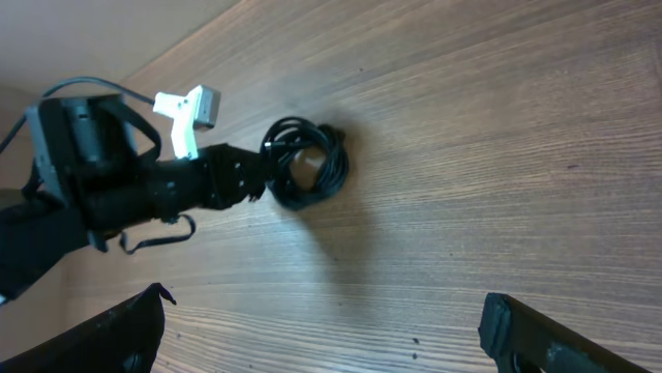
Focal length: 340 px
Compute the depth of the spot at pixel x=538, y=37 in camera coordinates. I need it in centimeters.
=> 30.2 cm
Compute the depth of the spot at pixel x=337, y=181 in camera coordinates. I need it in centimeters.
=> 39.7 cm
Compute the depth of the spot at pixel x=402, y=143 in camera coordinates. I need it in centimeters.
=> 36.4 cm
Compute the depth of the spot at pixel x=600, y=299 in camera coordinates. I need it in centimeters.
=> 25.3 cm
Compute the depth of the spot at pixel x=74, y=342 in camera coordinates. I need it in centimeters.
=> 6.3 cm
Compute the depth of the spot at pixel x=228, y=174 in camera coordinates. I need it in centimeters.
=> 35.8 cm
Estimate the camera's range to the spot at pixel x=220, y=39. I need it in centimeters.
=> 58.8 cm
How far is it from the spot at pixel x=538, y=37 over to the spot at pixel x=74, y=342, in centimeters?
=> 37.6 cm
